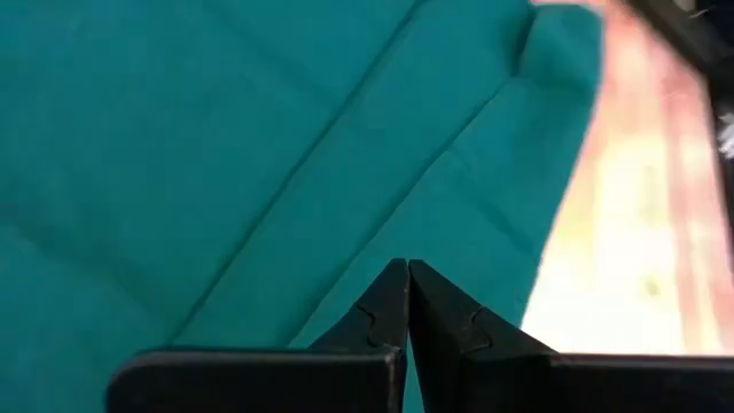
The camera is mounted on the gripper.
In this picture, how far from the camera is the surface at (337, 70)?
around 192 mm
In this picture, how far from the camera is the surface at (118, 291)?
around 119 mm
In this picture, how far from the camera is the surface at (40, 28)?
around 133 mm
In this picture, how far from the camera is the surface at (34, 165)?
around 119 mm
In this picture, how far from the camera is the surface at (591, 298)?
around 231 mm
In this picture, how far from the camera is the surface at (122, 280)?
around 120 mm
